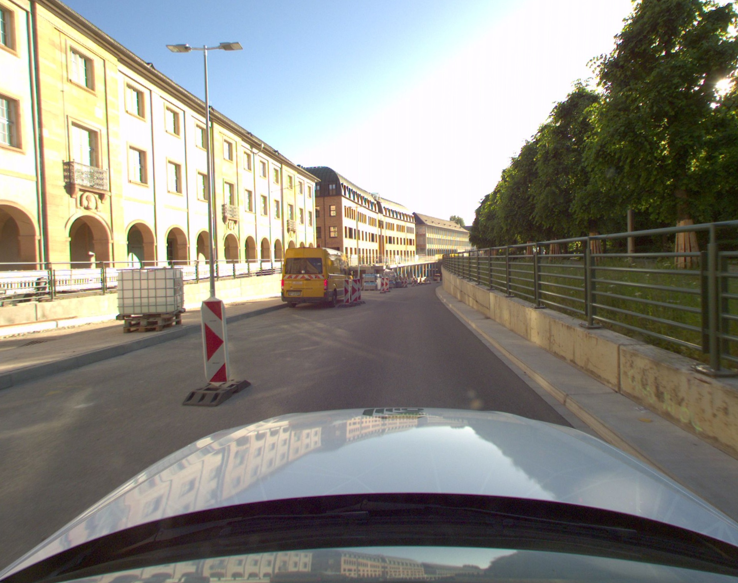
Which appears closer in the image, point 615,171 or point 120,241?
point 615,171

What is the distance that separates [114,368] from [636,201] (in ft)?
54.8

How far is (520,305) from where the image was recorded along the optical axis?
745 centimetres

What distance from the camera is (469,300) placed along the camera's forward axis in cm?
1411

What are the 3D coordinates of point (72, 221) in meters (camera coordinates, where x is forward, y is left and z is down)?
(18.55, 14.14, -3.35)

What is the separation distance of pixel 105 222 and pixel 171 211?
5.78m

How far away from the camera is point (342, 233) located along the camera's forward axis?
6665 centimetres

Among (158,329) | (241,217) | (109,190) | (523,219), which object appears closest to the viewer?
(158,329)

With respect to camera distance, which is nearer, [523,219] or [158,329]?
[158,329]

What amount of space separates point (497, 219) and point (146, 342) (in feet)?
94.8

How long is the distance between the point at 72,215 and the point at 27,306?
903 cm

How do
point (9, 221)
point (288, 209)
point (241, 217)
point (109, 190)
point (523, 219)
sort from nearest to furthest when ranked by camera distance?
point (9, 221) < point (109, 190) < point (523, 219) < point (241, 217) < point (288, 209)

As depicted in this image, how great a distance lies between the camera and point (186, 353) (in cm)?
714

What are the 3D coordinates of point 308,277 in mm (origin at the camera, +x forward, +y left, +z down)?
(15106, 2354, -573)

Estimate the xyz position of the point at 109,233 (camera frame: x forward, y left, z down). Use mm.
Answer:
(20696, 13819, -3139)

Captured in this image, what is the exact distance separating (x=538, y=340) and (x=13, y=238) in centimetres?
2375

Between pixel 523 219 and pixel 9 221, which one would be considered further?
pixel 523 219

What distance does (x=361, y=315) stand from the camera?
503 inches

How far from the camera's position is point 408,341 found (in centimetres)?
787

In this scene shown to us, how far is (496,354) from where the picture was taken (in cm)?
652

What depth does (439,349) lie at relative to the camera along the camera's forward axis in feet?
23.0

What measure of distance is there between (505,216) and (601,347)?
23.2 metres

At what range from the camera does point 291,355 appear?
6.84 meters
